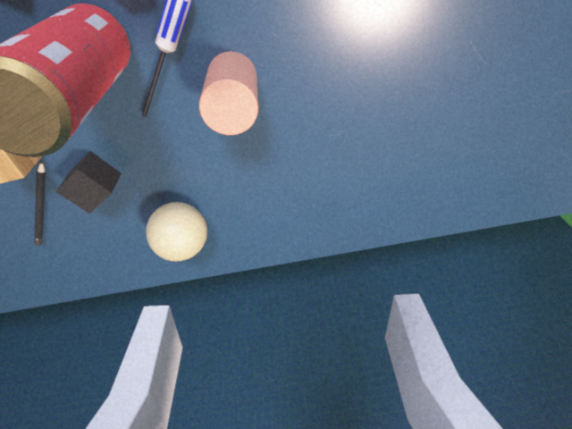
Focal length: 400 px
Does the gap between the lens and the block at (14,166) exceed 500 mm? No.
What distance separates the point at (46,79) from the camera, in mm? 190 mm.
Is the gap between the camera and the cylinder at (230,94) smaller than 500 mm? Yes.
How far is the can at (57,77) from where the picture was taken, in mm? 197 mm.
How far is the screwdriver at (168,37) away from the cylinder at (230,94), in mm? 71 mm.
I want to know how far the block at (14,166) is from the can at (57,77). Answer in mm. 162 mm.
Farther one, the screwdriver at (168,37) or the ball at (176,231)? The ball.
